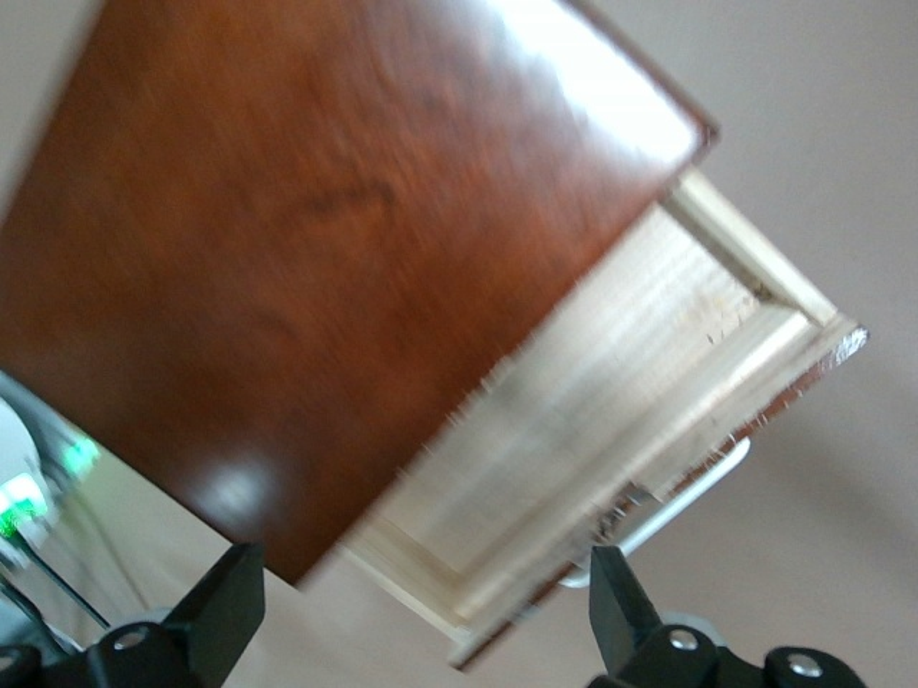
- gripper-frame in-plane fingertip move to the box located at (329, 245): 6 centimeters to the left; 10 centimeters up
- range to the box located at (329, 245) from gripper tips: 17 centimeters
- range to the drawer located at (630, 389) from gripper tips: 24 centimeters
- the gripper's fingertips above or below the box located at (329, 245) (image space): below
